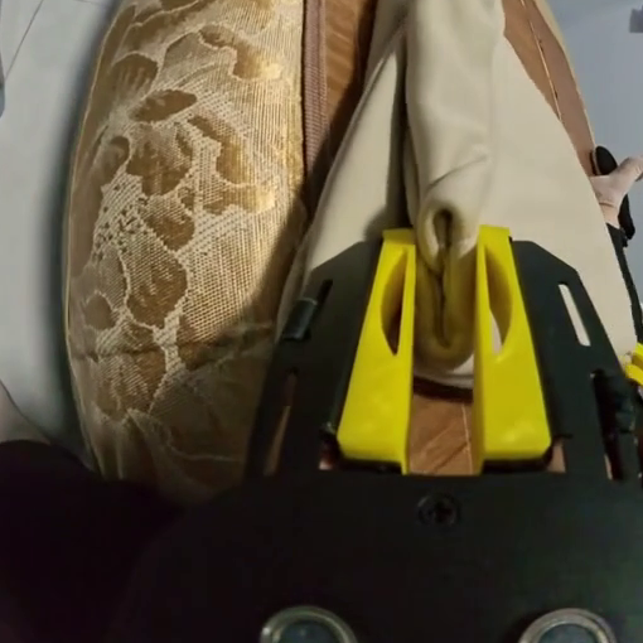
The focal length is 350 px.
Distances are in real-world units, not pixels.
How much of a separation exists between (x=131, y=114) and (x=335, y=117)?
14.0 centimetres

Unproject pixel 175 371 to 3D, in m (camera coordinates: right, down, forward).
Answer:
(-0.079, 0.029, 0.192)

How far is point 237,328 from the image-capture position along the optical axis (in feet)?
0.64

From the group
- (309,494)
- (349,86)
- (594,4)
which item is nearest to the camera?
(309,494)

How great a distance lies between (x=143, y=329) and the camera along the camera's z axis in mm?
193

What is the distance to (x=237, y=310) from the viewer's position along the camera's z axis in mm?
195

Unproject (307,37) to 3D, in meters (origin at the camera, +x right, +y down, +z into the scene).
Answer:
(-0.025, -0.199, 0.207)

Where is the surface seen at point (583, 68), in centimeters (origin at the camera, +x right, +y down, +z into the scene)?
(203.8, -203.0, 181.5)

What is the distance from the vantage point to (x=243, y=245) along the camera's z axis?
7.74 inches

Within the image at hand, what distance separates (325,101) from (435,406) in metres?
0.25

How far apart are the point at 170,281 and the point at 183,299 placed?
0.039 feet

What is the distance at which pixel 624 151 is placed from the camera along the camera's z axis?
1737 millimetres

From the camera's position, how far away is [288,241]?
206 mm

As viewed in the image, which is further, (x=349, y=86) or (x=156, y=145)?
(x=349, y=86)

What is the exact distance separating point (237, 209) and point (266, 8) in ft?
0.51

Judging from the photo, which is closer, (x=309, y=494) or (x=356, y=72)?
(x=309, y=494)

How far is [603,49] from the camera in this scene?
163.5cm

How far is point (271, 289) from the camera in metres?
0.20

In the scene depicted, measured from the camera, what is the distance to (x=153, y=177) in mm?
189

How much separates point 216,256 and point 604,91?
3207 mm

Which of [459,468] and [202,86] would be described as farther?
[459,468]

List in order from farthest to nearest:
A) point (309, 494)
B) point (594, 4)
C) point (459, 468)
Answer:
point (594, 4) → point (459, 468) → point (309, 494)

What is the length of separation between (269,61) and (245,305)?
15.8 cm
